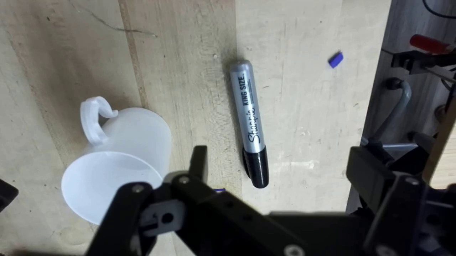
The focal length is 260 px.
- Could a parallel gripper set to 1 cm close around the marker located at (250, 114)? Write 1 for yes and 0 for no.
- 0
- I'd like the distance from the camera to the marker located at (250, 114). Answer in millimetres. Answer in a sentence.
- The estimated depth of the marker located at (250, 114) from the camera is 242 mm.
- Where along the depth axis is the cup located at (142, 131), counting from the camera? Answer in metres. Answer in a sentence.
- Relative to the camera, the cup located at (142, 131) sits at a depth of 0.212 m.
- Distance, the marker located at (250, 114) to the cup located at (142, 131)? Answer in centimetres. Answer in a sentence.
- The actual distance between the marker located at (250, 114) and the cup located at (142, 131) is close to 9.6 cm.
